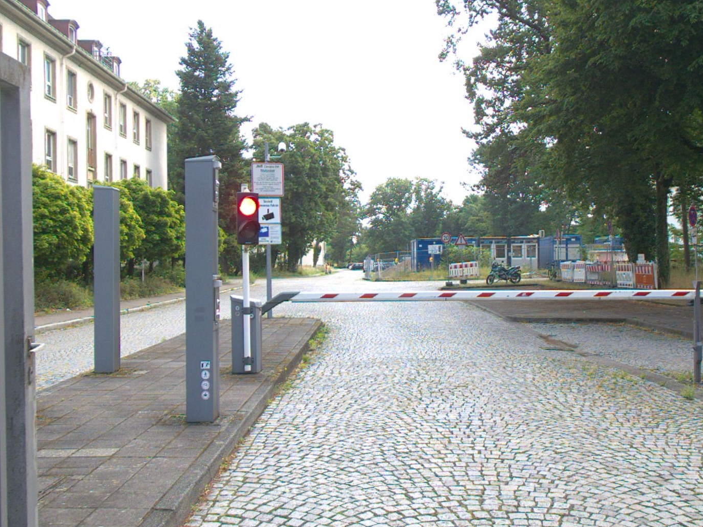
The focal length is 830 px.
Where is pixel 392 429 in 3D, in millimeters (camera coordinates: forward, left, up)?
(7413, -370, -1413)

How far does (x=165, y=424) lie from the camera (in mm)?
7036

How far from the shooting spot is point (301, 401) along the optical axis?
29.4 feet

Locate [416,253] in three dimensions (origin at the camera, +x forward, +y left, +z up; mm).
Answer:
(65181, -5145, 726)

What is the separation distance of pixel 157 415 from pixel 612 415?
169 inches

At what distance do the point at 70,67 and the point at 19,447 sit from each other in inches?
1730

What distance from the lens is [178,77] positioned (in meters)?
60.3

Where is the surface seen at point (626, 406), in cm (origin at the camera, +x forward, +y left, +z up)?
(843, -282, -140)

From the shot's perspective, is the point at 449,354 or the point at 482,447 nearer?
the point at 482,447

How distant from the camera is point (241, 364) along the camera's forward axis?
10204 millimetres

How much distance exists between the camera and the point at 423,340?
52.6 feet

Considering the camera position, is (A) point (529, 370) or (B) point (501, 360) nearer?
(A) point (529, 370)

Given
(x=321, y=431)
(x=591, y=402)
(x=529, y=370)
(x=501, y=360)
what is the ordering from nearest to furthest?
(x=321, y=431) < (x=591, y=402) < (x=529, y=370) < (x=501, y=360)

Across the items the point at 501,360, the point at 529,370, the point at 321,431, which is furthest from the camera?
the point at 501,360

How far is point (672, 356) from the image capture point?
13024 millimetres

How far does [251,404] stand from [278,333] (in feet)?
24.9

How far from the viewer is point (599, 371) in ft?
36.9

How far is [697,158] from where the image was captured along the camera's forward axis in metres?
23.6

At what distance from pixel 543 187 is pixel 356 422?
127ft

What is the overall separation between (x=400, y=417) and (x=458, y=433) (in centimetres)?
87

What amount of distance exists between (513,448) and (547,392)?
2879mm

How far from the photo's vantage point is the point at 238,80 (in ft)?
207

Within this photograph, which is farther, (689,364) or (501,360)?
(501,360)
